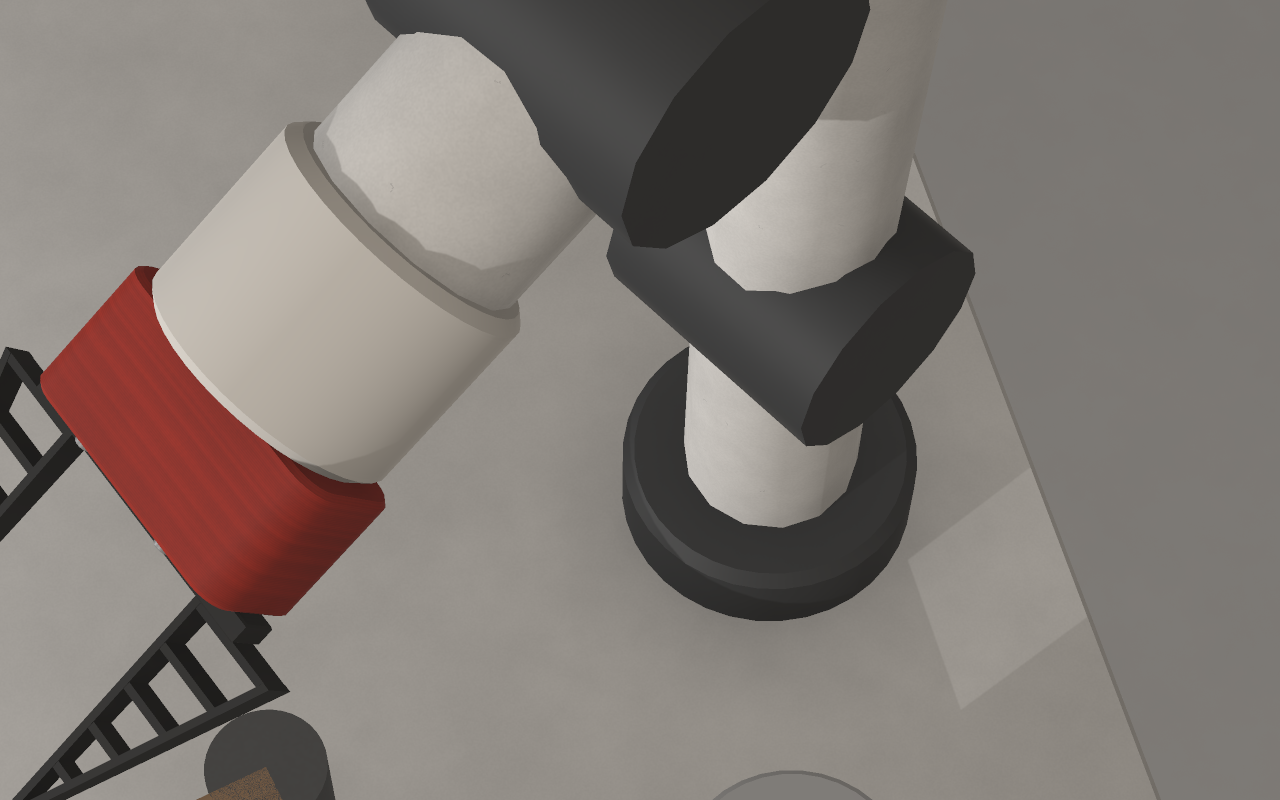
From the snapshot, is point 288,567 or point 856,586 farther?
point 856,586

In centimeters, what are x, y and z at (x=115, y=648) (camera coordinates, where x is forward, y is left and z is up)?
(112.3, 18.3, -8.7)

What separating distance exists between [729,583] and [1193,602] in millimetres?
1112

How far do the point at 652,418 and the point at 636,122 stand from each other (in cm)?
44.9

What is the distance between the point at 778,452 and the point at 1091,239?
1270 mm

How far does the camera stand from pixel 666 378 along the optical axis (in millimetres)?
1137

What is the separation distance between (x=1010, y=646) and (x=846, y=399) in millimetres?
169

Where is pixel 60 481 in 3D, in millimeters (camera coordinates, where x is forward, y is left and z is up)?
(1153, 208, -29)

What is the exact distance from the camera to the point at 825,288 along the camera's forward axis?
966mm

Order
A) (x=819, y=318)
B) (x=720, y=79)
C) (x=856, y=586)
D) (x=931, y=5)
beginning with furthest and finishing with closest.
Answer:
(x=856, y=586)
(x=819, y=318)
(x=931, y=5)
(x=720, y=79)

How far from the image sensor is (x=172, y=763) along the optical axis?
3.620 ft

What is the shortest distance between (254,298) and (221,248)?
1.6 cm

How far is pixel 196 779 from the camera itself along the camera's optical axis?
1.10 meters

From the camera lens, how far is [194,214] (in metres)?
1.21

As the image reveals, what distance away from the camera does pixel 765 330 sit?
3.199ft

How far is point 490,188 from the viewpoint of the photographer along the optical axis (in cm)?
71.2

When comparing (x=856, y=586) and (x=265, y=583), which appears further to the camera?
(x=856, y=586)

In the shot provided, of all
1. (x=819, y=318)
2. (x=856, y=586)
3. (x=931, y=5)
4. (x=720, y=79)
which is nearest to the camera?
(x=720, y=79)

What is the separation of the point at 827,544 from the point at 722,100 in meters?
0.43

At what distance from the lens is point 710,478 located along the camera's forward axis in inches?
43.19

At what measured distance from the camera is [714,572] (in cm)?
110.4

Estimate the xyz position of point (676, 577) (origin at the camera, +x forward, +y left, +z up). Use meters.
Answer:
(1.123, -0.013, -0.062)
